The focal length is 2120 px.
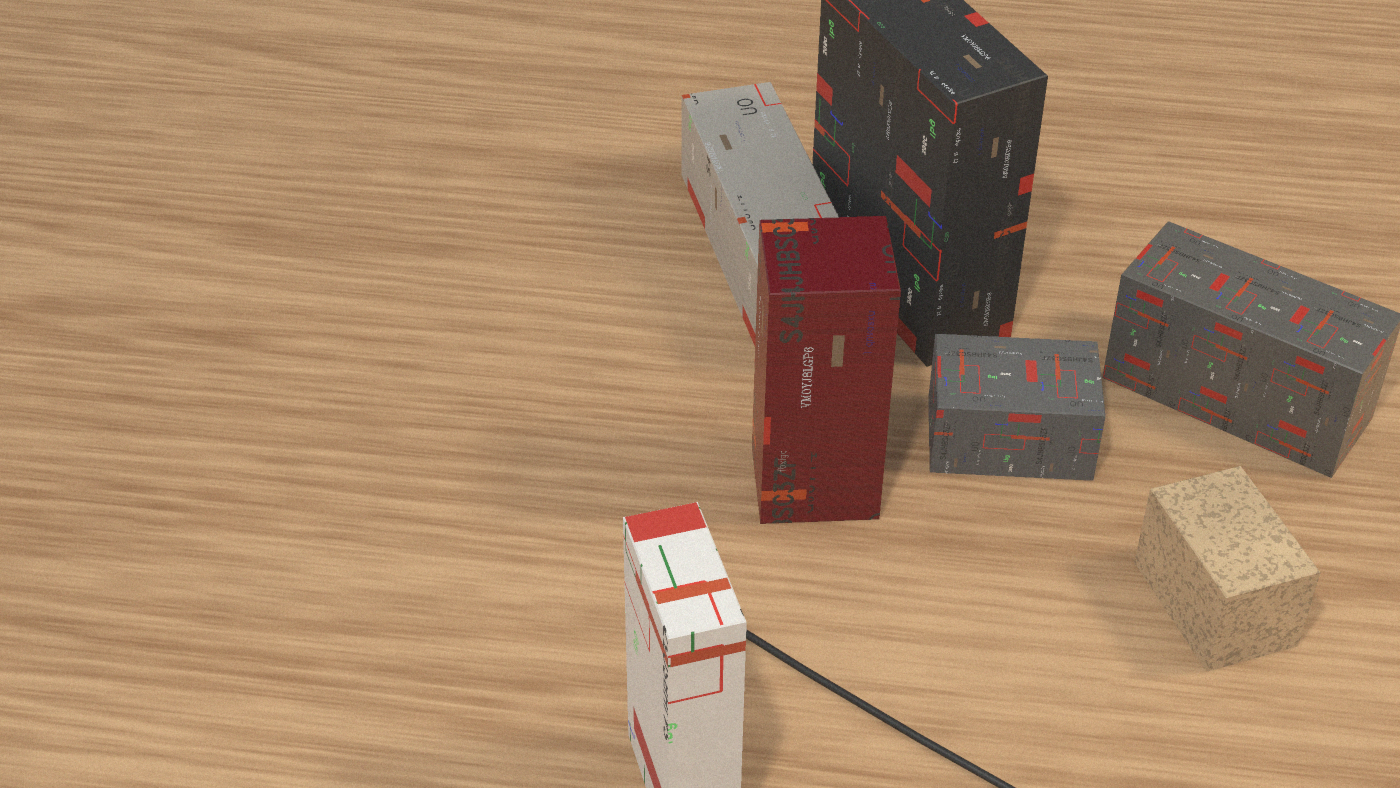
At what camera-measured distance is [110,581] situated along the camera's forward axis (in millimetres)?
1239

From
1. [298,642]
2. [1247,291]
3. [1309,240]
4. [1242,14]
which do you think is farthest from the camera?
[1242,14]

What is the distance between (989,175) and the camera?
1292 mm

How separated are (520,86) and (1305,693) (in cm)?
75.3

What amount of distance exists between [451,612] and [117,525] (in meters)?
0.22

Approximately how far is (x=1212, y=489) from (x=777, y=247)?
0.29 metres

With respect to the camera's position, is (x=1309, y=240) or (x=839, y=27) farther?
(x=1309, y=240)

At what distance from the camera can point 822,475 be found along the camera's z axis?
1.25 metres

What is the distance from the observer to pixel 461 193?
1512 millimetres

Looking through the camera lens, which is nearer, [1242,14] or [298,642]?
[298,642]

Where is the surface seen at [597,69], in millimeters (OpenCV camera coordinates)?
(-79, -249, 1627)

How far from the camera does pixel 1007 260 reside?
4.433 feet

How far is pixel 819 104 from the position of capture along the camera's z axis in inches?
55.13

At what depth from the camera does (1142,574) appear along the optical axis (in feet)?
4.09

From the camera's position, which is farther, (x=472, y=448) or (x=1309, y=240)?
(x=1309, y=240)

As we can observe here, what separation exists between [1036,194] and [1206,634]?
434 millimetres

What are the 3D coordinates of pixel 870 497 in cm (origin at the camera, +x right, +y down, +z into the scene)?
(10.2, 6.2, 126.6)

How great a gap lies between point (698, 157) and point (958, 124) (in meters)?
0.26

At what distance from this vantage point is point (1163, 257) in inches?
52.19

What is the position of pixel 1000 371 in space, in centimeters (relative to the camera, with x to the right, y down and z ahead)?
(18.3, -1.4, 129.5)

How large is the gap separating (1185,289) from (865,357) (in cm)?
23.9

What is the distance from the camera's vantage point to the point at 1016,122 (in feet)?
4.18

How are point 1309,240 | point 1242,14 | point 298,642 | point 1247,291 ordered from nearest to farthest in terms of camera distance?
point 298,642 < point 1247,291 < point 1309,240 < point 1242,14
